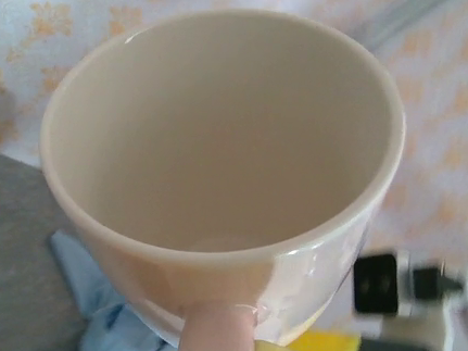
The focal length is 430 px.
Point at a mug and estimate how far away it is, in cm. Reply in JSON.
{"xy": [223, 143], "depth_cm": 14.3}
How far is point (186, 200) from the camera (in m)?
0.149
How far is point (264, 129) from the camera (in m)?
0.138
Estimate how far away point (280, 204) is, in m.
0.144
